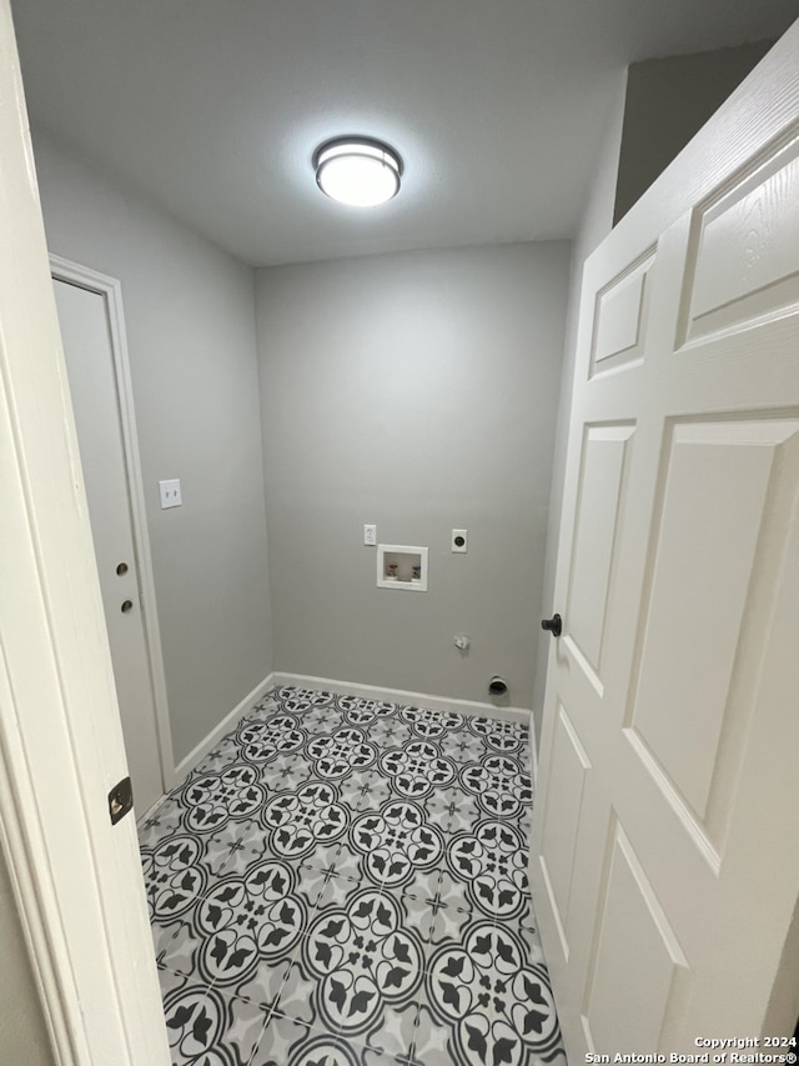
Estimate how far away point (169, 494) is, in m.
1.732
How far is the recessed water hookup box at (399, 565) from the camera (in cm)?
227.9
